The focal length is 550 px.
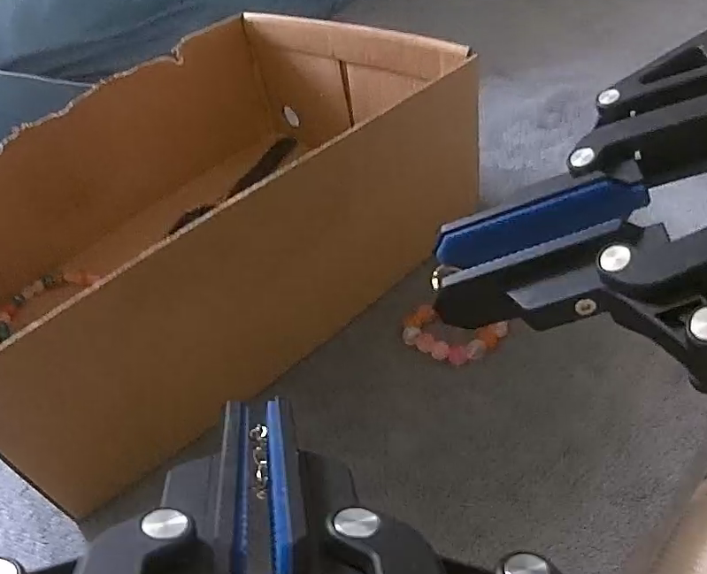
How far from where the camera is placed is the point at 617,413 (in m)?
0.234

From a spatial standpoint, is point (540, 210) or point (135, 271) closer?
point (540, 210)

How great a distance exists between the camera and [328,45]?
344mm

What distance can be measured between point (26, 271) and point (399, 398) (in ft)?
0.933

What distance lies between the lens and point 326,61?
1.163ft

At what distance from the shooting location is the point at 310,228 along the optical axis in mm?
235

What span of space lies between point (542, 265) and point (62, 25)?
1.900ft

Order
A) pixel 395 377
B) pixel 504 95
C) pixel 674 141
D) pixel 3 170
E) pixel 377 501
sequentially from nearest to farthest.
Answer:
pixel 674 141
pixel 377 501
pixel 395 377
pixel 3 170
pixel 504 95

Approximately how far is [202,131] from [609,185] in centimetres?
35.1

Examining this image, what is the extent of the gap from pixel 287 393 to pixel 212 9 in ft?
1.644

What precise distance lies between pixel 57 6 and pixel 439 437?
56.8 cm

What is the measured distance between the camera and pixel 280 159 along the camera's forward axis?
425 millimetres

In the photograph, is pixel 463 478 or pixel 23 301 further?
pixel 23 301

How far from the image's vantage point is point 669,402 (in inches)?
9.15

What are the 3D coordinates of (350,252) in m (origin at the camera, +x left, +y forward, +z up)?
(0.001, 0.265, 0.017)

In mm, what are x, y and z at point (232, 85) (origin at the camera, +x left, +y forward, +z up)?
(93, 411, 163)

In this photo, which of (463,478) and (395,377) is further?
(395,377)

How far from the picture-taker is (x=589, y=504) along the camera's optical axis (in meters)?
0.206

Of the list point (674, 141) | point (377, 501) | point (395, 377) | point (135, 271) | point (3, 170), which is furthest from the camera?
point (3, 170)

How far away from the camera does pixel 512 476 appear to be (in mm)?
222

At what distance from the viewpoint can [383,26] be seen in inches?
24.82

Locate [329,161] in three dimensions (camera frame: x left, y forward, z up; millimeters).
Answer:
(9, 225, 52)

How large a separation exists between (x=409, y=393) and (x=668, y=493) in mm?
136
